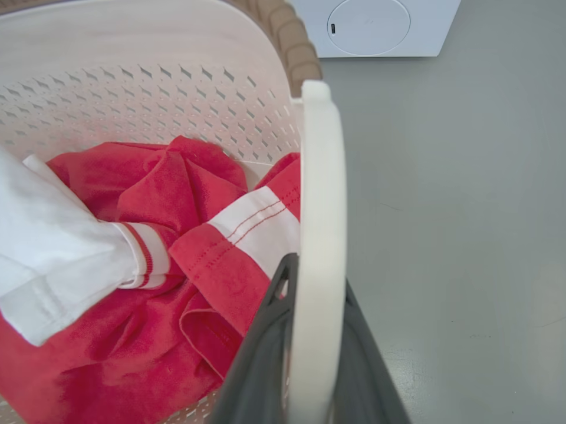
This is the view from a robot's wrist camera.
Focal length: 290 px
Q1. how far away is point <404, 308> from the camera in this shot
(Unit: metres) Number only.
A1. 0.202

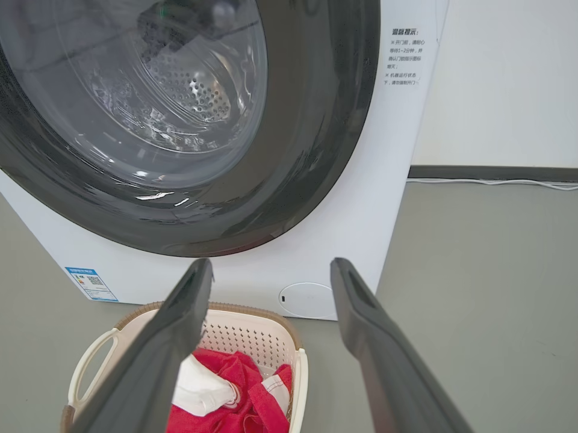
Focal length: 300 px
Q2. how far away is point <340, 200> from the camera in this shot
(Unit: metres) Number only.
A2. 0.382

